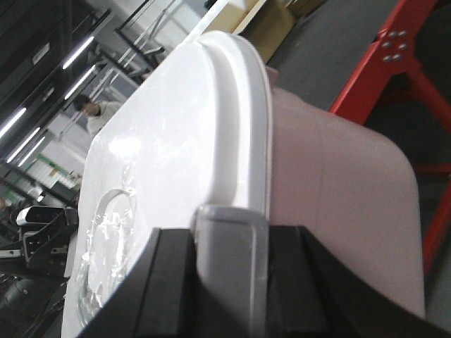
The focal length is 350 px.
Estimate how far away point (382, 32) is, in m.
0.945
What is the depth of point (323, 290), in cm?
7.9
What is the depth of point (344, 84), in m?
0.937
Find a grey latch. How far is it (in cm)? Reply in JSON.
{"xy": [231, 232], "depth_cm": 10.0}
